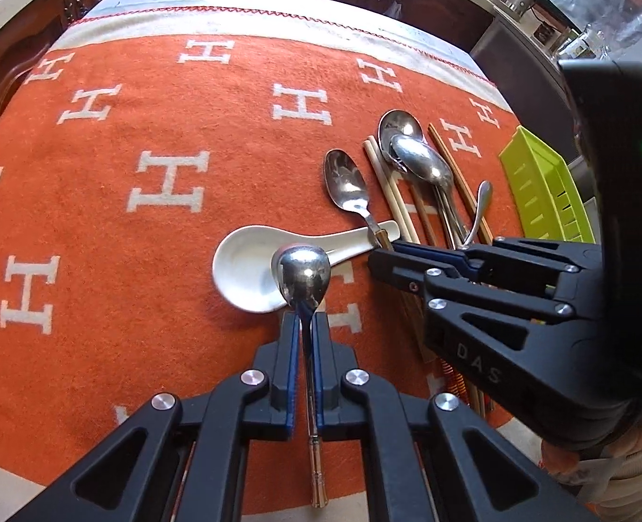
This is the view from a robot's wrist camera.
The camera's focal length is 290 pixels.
depth of point <204, 242>
Give it in centimetres.
15.0 cm.
Check the photo: how much farther is point <492, 31> than point <187, 211>? Give it in centimetres.
48.4 cm.
Between point <509, 345> and point <492, 272>, which is at greater depth?
Point <492, 272>.
What depth would a depth sensor at the camera report for point <299, 433>? Give it in centimetres.
13.2 cm.
Where along the depth axis is point <299, 141>, counting from the camera? Give it in centimetres.
19.3 cm.
